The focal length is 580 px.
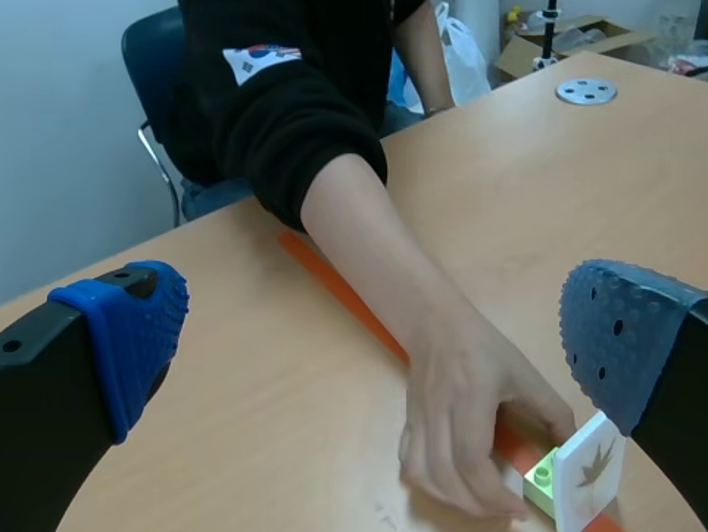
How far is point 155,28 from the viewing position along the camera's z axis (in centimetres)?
80.4

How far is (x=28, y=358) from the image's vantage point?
75mm

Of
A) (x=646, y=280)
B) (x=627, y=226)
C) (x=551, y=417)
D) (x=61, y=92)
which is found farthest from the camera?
(x=61, y=92)

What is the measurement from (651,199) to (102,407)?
59.5 cm

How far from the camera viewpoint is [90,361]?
3.48 inches

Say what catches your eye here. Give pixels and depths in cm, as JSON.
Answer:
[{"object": "card", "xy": [586, 470], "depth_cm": 30.6}]

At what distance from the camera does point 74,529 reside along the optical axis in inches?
14.46

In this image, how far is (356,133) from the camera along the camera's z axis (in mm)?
514

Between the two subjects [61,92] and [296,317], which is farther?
[61,92]

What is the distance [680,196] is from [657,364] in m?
0.558

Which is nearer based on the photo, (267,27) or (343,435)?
(343,435)

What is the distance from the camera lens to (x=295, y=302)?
515 millimetres

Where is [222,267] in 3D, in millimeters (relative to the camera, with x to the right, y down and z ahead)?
(-129, 1, 564)

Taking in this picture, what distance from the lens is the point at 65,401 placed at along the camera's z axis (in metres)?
0.082

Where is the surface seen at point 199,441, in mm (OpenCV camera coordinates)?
(-111, 126, 411)

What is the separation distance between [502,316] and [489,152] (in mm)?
271

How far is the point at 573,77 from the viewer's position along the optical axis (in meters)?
0.818

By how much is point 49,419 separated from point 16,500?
0.036ft
